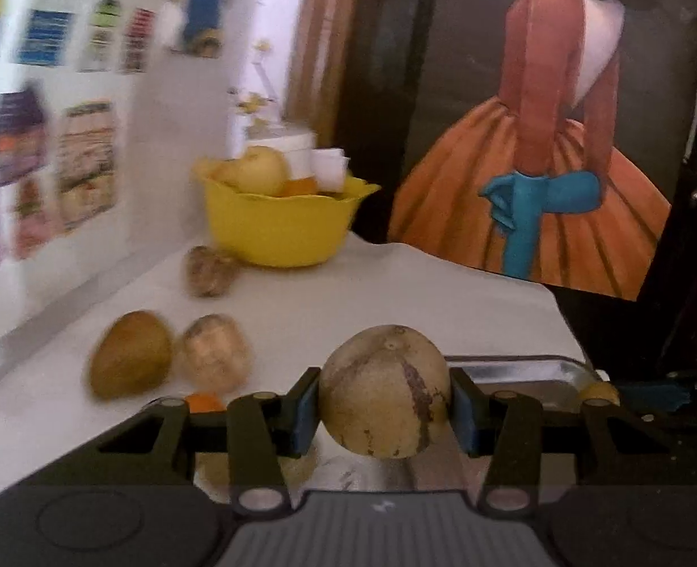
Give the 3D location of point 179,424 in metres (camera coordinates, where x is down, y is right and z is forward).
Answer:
(0.032, -0.039, 0.086)

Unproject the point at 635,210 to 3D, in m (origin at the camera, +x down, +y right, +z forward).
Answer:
(-0.153, 0.601, 0.726)

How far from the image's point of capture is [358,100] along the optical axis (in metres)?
0.738

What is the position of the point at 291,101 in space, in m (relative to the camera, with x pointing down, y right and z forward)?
(-0.253, -0.084, 0.546)

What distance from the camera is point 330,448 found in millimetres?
254

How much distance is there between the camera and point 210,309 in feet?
1.248

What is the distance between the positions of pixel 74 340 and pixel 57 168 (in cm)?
13.6

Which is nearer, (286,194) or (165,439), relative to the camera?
(165,439)

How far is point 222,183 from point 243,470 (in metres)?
0.392

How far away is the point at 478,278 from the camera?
0.548 m

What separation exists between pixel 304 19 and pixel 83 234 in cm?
40.8

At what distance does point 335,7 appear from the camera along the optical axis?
18.98 inches

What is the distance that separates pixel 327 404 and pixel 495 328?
343 millimetres

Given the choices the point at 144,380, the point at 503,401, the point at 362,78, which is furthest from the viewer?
the point at 362,78

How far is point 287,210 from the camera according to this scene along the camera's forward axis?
40.9 cm

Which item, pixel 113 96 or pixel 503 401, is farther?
pixel 113 96

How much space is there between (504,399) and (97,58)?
0.360m

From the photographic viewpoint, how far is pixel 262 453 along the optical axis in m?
0.077

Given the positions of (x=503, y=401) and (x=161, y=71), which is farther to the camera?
(x=161, y=71)

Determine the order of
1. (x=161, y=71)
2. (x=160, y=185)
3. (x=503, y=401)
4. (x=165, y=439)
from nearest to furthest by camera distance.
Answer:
(x=165, y=439), (x=503, y=401), (x=161, y=71), (x=160, y=185)

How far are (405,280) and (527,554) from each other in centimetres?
47.1

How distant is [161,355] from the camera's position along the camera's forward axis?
255 millimetres

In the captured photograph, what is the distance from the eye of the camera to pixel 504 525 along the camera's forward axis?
5.1 centimetres
